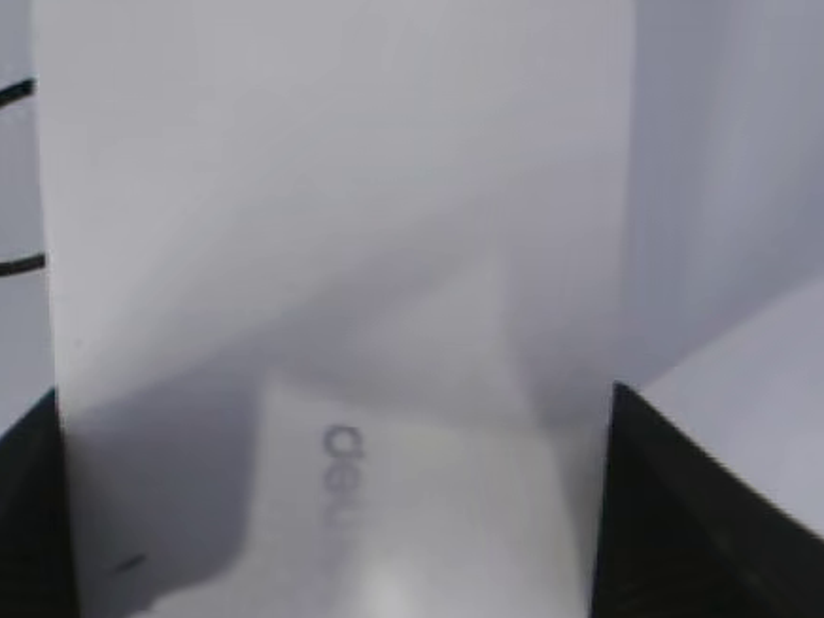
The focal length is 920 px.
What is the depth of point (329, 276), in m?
0.10
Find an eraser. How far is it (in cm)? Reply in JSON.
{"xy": [333, 240], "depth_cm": 9.7}
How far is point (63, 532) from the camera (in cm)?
10.2
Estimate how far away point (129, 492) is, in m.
0.10
